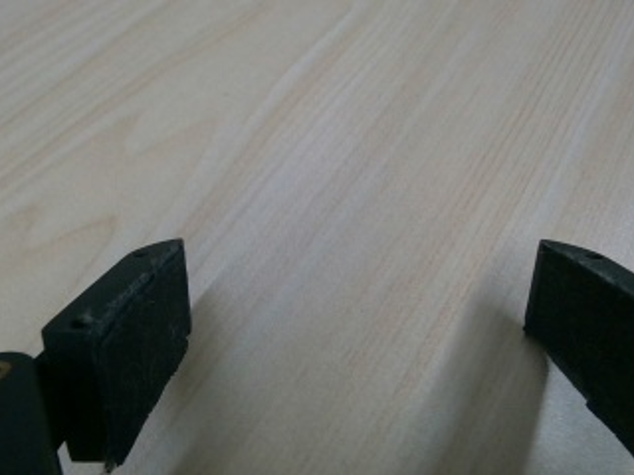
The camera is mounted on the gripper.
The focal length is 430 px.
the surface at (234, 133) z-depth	132 millimetres
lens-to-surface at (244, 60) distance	147 millimetres
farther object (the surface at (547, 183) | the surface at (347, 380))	The surface at (547, 183)
